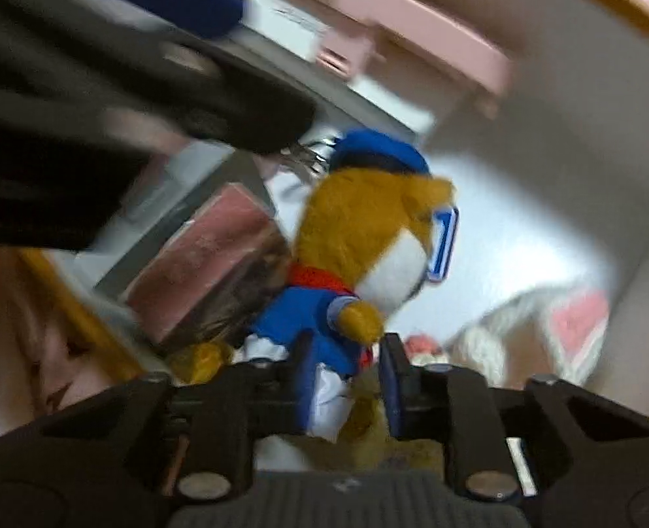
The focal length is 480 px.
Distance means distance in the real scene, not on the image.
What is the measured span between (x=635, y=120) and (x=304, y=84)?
17.8 centimetres

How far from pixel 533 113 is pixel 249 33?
170 mm

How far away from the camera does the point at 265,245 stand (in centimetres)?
16.4

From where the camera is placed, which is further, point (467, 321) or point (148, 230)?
point (467, 321)

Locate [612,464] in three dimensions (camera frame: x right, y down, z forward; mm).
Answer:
(39, 29, 55)

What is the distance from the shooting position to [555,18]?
17.9cm

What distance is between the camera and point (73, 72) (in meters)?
0.052

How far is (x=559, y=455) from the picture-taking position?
6.4cm

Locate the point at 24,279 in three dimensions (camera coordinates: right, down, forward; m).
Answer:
(-0.144, 0.010, 0.203)

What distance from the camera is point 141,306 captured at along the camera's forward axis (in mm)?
156

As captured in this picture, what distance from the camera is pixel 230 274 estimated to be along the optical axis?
0.161 metres

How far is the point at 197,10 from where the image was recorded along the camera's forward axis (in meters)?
0.124

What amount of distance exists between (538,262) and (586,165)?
0.220ft

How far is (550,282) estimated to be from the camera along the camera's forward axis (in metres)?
0.232

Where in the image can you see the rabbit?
(541,332)

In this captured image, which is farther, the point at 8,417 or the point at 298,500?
the point at 8,417

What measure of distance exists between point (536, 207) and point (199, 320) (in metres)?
0.182

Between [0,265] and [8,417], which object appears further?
[0,265]
